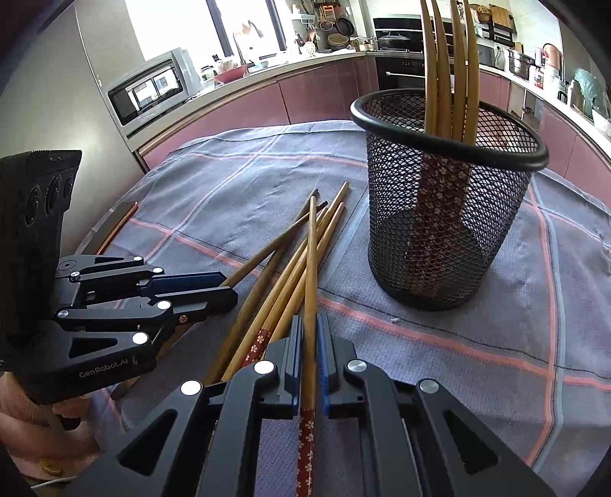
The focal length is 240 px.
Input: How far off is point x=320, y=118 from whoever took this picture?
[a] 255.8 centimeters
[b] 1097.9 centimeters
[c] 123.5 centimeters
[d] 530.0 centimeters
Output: c
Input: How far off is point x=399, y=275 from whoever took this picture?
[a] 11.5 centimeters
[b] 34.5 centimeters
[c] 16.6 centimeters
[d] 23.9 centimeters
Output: a
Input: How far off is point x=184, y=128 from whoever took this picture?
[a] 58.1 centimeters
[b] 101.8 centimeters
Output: a
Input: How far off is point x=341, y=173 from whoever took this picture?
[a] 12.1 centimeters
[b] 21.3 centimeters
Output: b
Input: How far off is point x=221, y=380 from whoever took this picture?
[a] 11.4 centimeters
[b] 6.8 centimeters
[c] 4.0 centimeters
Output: a
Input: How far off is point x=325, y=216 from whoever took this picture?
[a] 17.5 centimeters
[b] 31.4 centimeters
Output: a
